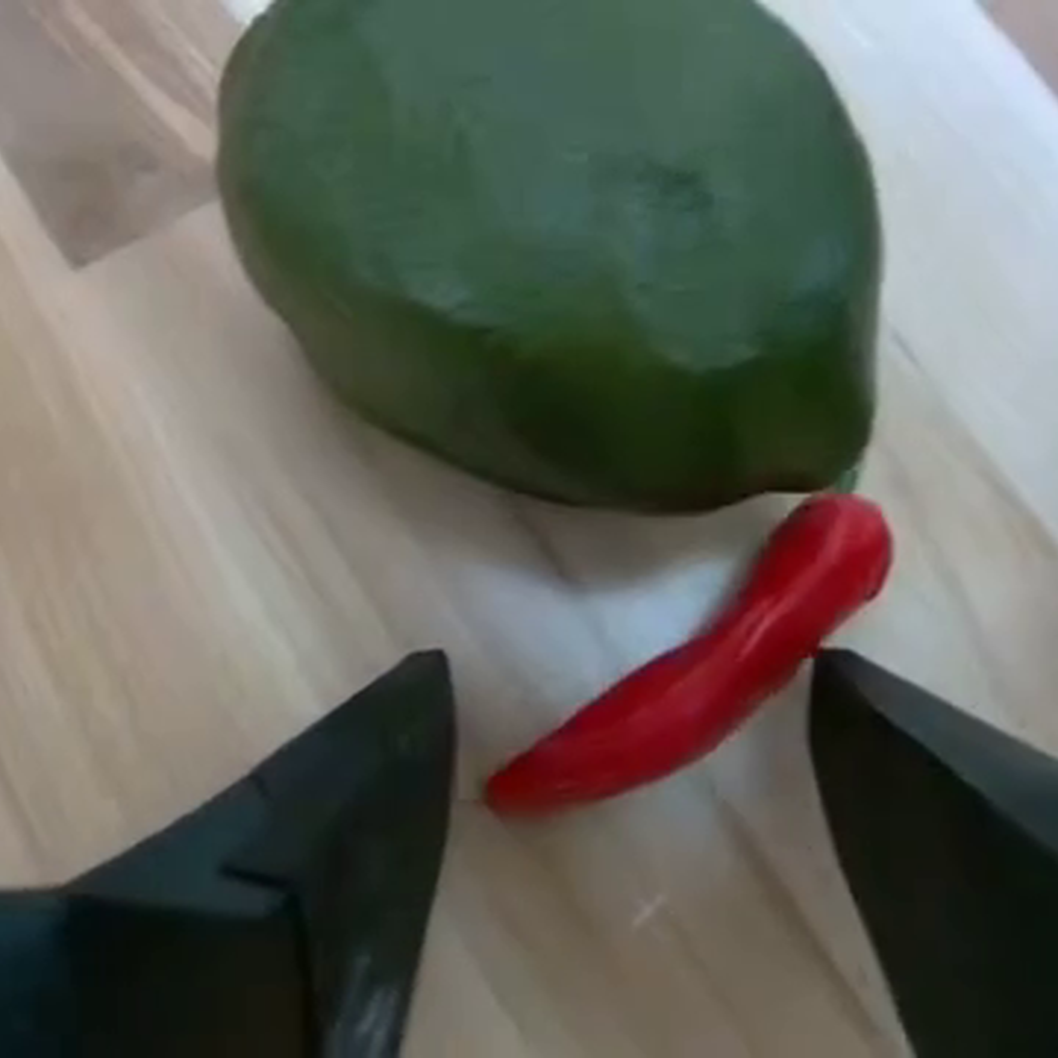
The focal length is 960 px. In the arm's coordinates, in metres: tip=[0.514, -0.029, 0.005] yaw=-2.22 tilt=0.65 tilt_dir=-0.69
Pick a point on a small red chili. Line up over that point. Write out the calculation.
Small red chili: at (700, 683)
Going straight down, the gripper lands at: (638, 696)
Error right in the picture ≈ 0.006 m
Error up in the picture ≈ 0.001 m
Picture right, in the arm's axes = (cos(yaw), sin(yaw)) = (cos(-2.22), sin(-2.22)) = (-0.605, -0.797)
Picture up, in the arm's axes = (-sin(yaw), cos(yaw)) = (0.797, -0.605)
Move = error right × picture right + error up × picture up = 0.006 × (-0.605, -0.797) + 0.001 × (0.797, -0.605) = (-0.003, -0.005) m
Goal = tip + move = (0.514, -0.029) + (-0.003, -0.005) = (0.511, -0.034) m
Length of the move = √((-0.003)² + (-0.005)²) = 0.006 m
Lined up already (within 0.02 m)? 0.006 < 0.02, so yes
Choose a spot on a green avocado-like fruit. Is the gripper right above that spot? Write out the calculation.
Green avocado-like fruit: at (559, 239)
Going straight down, the gripper lands at: (638, 696)
Error right in the picture ≈ -0.011 m
Error up in the picture ≈ 0.033 m
Picture right, in the arm's axes = (cos(yaw), sin(yaw)) = (cos(-2.22), sin(-2.22)) = (-0.605, -0.797)
Picture up, in the arm's axes = (-sin(yaw), cos(yaw)) = (0.797, -0.605)
Move = error right × picture right + error up × picture up = -0.011 × (-0.605, -0.797) + 0.033 × (0.797, -0.605) = (0.033, -0.011) m
Goal = tip + move = (0.514, -0.029) + (0.033, -0.011) = (0.547, -0.040) m
Length of the move = √(0.033² + (-0.011)²) = 0.035 m
Lined up (within 0.02 m)? 0.035 ≥ 0.02, so no
